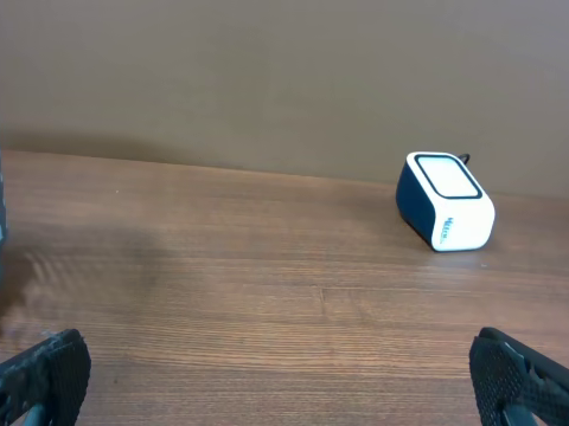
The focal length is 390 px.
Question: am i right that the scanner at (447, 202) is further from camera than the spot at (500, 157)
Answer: No.

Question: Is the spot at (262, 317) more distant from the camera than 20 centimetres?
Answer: Yes.

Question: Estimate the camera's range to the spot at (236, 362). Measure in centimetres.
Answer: About 29.8 centimetres from the camera.

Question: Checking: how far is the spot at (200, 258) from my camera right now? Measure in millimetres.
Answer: 407 millimetres or so.

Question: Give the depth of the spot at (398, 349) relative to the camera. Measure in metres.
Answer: Somewhere near 0.330 metres.

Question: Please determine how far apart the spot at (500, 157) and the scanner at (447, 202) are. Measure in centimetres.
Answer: My estimate is 25.9 centimetres.

